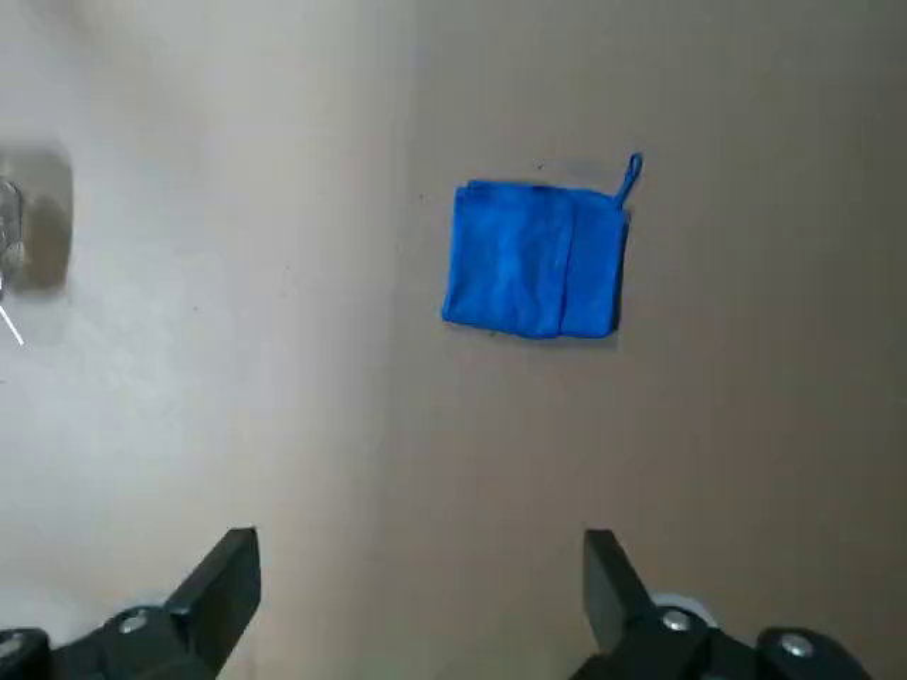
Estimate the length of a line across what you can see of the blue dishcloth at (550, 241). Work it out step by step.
Physical span ≈ 17.2 cm
Edge pixels: (453, 230), (622, 250)
Apparent span = sqrt((622 - 453)^2 + (250 - 230)^2) = 170 px
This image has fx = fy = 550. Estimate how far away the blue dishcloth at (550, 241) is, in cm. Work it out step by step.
Depth = focal length * physical span / apparent span = 550 * 17.2 / 170 = 55.6 cm
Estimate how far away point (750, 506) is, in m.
0.60
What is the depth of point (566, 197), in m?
0.55
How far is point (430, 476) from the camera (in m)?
0.60
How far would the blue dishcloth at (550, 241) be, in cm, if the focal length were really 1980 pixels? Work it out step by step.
Depth = focal length * physical span / apparent span = 1980 * 17.2 / 170 = 200.3 cm
